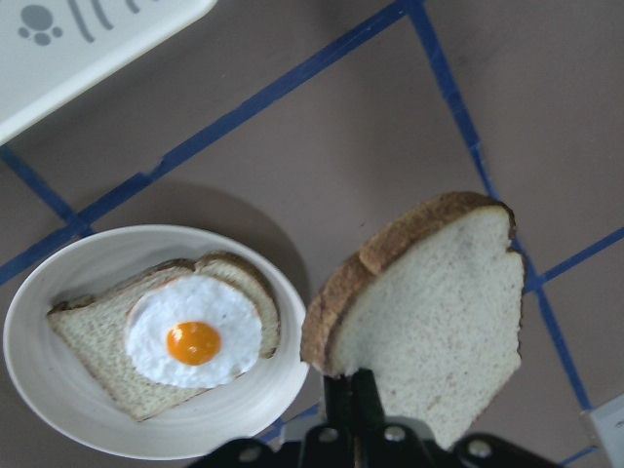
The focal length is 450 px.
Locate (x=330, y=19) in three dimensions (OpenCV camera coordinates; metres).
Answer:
(0.007, -0.121, 0.257)

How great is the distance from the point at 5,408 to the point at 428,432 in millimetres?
345

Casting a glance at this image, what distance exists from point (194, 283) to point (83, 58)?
143 mm

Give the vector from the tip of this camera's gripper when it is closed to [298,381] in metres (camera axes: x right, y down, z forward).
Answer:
(-0.025, 0.052, 0.176)

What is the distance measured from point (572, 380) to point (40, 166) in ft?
1.550

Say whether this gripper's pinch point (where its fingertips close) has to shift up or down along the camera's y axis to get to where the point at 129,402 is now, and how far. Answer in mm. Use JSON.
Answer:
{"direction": "down", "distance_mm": 64}

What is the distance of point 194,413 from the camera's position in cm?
35.8

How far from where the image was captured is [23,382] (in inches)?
11.66

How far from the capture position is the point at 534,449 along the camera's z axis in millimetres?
463

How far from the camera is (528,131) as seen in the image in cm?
30.8

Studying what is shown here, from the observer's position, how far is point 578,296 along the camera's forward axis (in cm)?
38.2

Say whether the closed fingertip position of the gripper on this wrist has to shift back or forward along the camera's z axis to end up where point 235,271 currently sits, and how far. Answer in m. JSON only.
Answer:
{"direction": "forward", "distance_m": 0.133}

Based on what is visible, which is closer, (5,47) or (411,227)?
(411,227)

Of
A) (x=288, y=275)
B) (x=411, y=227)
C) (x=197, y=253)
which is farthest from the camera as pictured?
(x=288, y=275)

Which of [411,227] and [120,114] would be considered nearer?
[411,227]

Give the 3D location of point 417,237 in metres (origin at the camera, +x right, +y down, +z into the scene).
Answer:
(0.036, 0.002, 0.164)

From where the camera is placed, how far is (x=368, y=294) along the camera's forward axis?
0.157m

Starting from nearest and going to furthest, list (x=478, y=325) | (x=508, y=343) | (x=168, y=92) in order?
(x=478, y=325) → (x=508, y=343) → (x=168, y=92)

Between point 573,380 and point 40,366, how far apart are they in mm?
452

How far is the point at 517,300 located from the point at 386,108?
0.463 feet

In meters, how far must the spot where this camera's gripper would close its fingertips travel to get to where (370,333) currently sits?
0.025

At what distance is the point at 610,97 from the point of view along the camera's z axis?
307 millimetres

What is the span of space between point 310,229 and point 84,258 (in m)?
0.145

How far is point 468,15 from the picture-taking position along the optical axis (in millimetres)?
269

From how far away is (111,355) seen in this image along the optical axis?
307mm

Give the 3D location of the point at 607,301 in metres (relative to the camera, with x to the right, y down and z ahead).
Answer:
(0.252, 0.062, 0.390)

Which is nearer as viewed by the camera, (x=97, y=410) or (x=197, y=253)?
(x=197, y=253)
